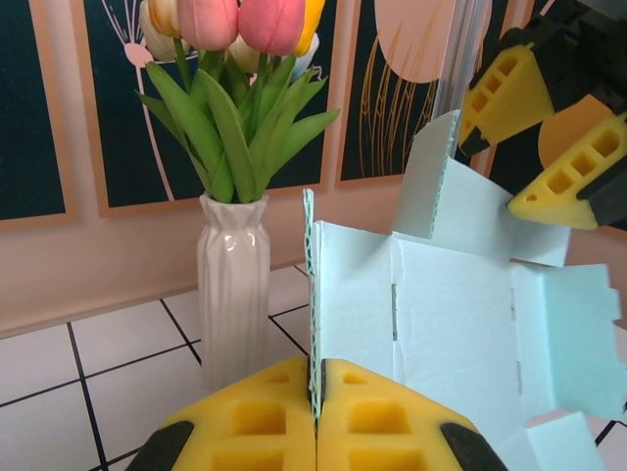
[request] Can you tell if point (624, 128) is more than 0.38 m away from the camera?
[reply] No
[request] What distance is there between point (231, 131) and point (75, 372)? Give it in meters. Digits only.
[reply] 0.283
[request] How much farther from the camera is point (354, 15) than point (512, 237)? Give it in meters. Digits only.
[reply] 0.333
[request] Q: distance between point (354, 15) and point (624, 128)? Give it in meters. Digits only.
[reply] 0.474
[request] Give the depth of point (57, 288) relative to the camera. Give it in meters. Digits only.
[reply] 0.442
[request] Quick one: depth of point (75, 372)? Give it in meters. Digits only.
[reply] 0.359
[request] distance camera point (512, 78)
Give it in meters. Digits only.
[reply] 0.213
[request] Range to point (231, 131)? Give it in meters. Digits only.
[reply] 0.241
